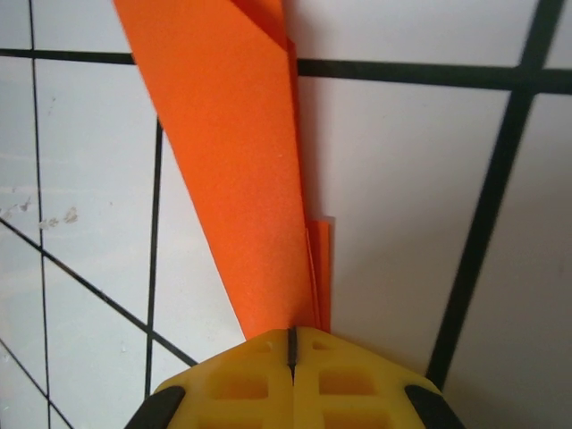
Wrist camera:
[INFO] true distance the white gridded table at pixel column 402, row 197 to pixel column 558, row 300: 33 mm
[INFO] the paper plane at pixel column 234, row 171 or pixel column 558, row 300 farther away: The paper plane at pixel column 234, row 171
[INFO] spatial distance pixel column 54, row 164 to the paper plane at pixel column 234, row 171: 126 mm
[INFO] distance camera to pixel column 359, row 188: 80 mm
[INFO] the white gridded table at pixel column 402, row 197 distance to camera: 75 mm
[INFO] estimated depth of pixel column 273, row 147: 84 mm
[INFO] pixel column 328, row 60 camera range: 80 mm
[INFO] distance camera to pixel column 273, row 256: 91 mm
